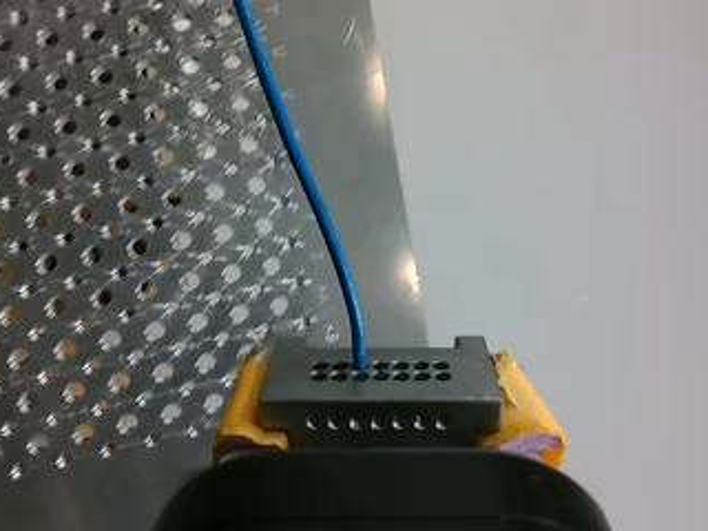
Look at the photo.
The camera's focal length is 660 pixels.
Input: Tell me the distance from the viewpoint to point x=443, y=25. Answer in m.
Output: about 0.37 m
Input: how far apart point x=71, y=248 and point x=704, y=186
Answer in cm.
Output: about 36 cm
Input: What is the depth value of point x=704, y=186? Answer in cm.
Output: about 41 cm
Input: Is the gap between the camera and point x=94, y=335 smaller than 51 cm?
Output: yes
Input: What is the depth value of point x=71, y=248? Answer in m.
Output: about 0.31 m
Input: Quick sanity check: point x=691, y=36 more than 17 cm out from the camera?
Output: yes
